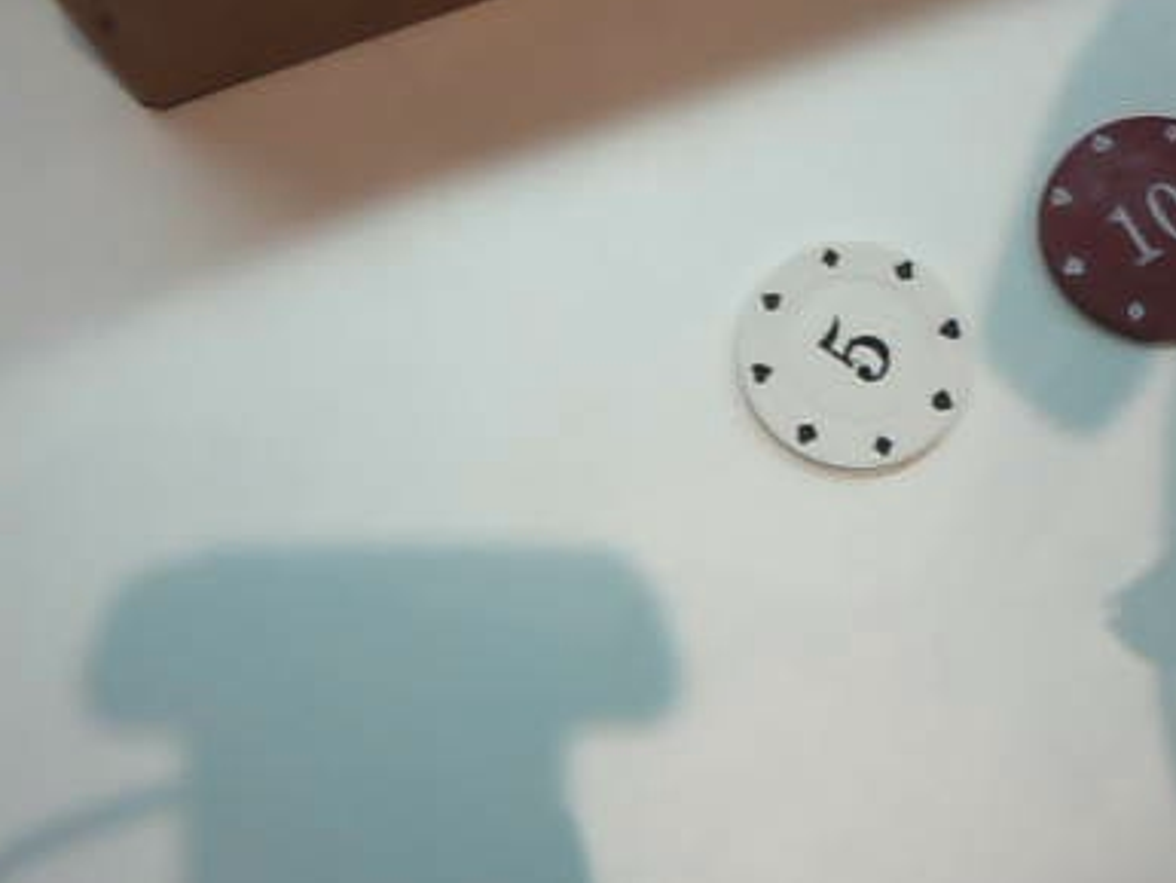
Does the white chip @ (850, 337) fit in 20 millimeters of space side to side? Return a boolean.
False
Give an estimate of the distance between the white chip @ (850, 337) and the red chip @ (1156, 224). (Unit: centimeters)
Around 5.6 centimeters.
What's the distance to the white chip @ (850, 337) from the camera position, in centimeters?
Around 22.9 centimeters.
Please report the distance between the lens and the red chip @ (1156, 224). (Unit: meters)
Around 0.235 meters.
